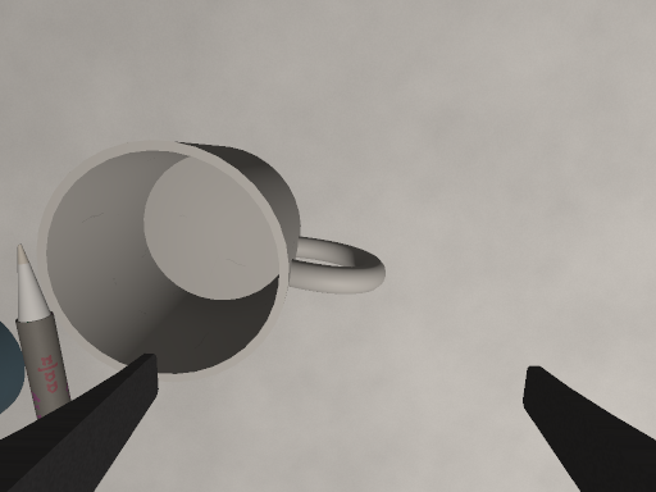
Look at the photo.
Operator: The marker at (40, 342) is less than 30 centimetres from camera, true?
Robot: Yes.
Operator: Estimate depth: the mug at (182, 256).
Robot: The depth is 20.5 centimetres.
Operator: Estimate the distance from the camera to the surface at (481, 124).
Robot: About 19.8 centimetres.
Operator: Which sits closer to the camera, the surface at (46, 396) or the surface at (59, 288), in this frame?
Robot: The surface at (59, 288) is in front.
Operator: Are the camera and the surface at (543, 488) more than 11 centimetres apart?
Robot: Yes.
Operator: Compared with the surface at (338, 393), is the surface at (429, 103) farther from the camera?
Robot: No.
Operator: Kindly provide the distance between the mug at (182, 256) and the marker at (40, 342).
Robot: About 8.0 centimetres apart.
